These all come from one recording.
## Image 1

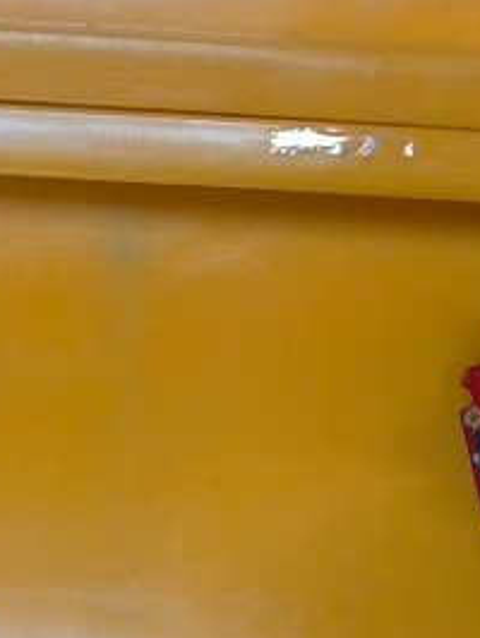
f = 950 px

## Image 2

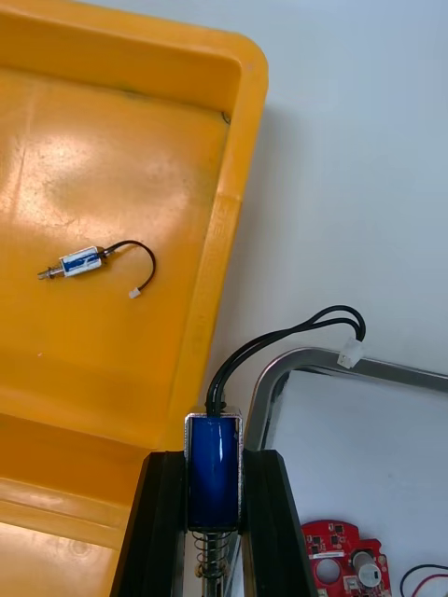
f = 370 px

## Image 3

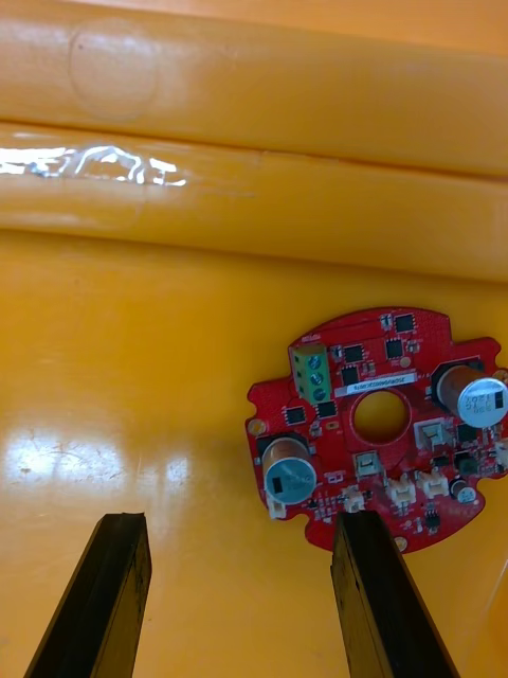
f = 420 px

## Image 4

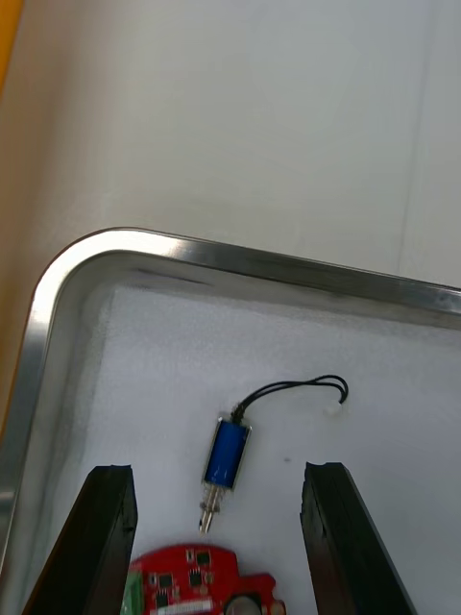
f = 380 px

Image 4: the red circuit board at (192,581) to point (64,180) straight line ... 20.2 centimeters
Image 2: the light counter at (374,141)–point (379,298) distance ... 12.0 centimeters
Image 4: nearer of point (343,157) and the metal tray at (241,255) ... the metal tray at (241,255)
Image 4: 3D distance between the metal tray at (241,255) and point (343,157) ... 8.9 centimeters
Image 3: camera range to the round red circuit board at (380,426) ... 14.4 centimeters
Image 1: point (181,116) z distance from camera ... 21.2 centimeters
